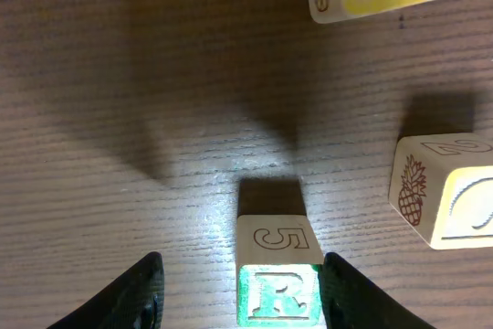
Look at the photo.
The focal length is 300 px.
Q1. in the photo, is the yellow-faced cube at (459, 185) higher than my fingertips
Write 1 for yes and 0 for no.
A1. 1

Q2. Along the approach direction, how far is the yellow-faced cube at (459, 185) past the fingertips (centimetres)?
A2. 0.6 cm

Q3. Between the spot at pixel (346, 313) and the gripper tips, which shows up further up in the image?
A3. The gripper tips

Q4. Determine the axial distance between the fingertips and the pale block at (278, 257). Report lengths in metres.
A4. 0.006 m

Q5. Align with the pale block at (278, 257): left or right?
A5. Right

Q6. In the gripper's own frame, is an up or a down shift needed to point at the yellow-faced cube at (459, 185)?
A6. Up

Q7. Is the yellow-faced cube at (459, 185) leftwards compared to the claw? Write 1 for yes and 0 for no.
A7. 0

